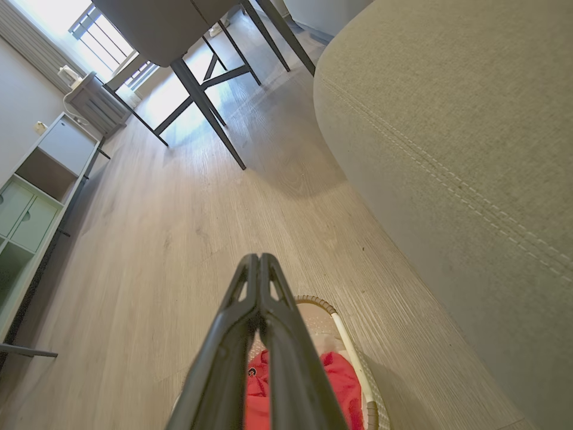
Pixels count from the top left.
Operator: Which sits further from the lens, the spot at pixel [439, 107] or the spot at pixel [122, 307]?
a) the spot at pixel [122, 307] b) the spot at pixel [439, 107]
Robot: a
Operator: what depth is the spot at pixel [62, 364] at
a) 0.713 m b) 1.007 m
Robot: b
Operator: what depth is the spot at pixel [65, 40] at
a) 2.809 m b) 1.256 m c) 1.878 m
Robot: a
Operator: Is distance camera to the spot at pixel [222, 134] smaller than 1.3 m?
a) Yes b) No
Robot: a
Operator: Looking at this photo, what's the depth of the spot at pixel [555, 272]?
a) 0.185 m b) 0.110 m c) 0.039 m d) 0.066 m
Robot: a
